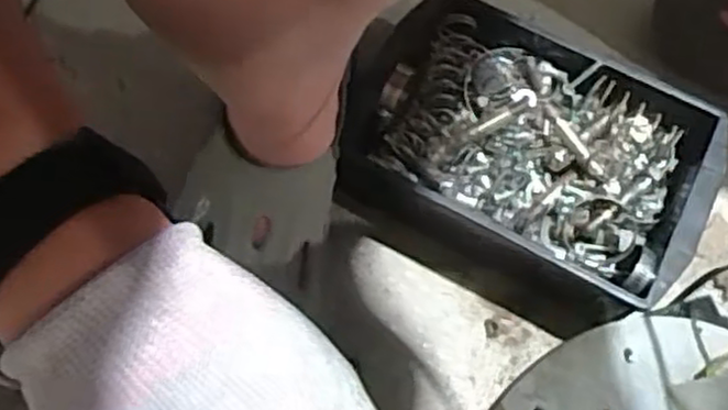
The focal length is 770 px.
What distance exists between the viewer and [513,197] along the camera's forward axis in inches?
22.28

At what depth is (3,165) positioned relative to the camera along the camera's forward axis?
0.701 ft

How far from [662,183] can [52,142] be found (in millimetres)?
469

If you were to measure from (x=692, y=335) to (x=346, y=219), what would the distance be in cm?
27.0

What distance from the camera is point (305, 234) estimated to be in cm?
50.8

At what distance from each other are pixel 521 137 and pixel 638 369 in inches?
9.54

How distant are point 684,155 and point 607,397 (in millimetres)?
284

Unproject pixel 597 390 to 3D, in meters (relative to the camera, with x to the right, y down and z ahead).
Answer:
(0.102, 0.082, 0.349)

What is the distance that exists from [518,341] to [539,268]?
59mm

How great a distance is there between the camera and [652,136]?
58.3cm

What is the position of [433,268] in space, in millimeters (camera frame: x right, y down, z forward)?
(52, 49, 597)

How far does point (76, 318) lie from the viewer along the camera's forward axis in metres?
0.204

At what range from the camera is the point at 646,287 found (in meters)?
0.525

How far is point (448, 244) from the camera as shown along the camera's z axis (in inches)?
23.81

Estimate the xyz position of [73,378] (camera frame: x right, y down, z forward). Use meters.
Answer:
(-0.079, 0.047, 0.204)

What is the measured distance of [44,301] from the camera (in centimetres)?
20.8

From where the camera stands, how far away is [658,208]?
0.574 metres
